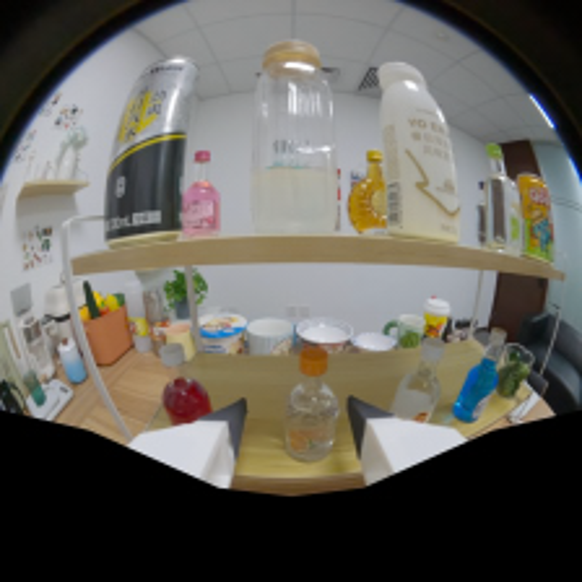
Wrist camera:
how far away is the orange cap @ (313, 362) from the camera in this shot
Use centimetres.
12.8 cm.
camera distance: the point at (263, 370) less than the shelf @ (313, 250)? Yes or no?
No.
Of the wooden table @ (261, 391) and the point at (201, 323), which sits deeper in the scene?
The point at (201, 323).
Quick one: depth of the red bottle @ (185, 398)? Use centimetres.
13.6 cm.
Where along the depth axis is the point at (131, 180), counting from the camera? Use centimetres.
8.7 cm.
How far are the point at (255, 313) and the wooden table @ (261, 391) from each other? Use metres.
1.839 m.
